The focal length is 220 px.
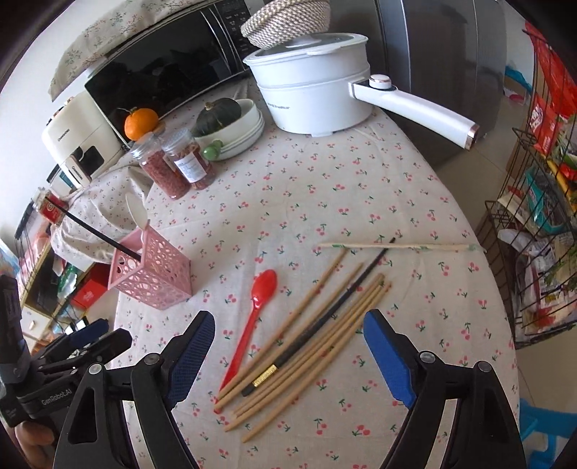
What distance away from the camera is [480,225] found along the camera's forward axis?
0.367 metres

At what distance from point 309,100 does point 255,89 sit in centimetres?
34.7

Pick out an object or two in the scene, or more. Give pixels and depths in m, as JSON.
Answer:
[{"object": "squash", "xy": [219, 115], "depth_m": 0.358}, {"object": "red spoon", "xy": [258, 303], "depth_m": 0.252}, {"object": "white electric pot", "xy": [310, 97], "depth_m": 0.300}]

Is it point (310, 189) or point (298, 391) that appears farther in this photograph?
point (310, 189)

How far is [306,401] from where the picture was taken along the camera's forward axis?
188 mm

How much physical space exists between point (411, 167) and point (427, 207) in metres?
0.081

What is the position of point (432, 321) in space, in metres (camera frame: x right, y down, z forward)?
(0.149, 0.071, 0.189)

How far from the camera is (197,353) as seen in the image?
0.293ft

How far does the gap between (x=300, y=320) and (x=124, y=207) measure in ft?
2.148

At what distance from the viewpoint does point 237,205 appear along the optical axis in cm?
34.9

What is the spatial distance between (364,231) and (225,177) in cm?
27.9

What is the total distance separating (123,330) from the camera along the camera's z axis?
139mm

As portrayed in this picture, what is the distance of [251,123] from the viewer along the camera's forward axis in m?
0.376

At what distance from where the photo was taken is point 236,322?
0.253 metres

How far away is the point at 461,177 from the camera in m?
0.594

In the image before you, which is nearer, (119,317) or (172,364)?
(172,364)

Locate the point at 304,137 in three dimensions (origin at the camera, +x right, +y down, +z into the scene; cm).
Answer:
(2.9, -22.6, 39.3)

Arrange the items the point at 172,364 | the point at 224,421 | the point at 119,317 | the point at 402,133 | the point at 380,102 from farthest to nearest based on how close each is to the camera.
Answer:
the point at 402,133
the point at 119,317
the point at 380,102
the point at 224,421
the point at 172,364
